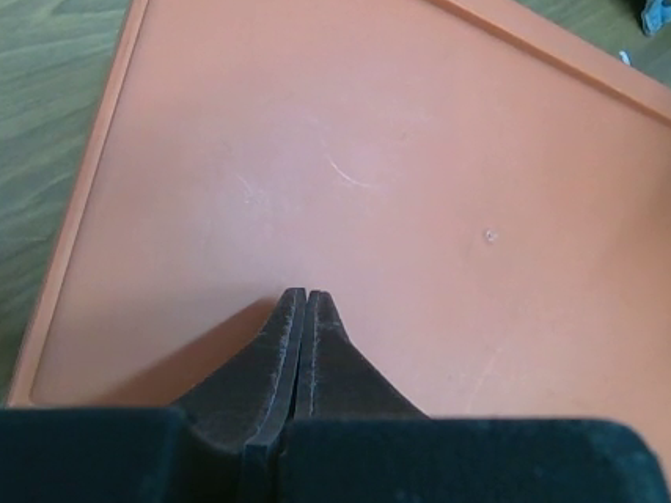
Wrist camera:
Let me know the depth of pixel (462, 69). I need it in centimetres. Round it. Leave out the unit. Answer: 19
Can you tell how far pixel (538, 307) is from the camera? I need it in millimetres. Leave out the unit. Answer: 190
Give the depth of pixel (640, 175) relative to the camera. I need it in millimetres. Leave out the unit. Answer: 221
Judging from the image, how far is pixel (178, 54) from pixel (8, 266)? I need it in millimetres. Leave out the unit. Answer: 154
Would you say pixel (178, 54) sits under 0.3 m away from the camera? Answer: yes
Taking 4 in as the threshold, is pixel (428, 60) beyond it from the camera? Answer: yes
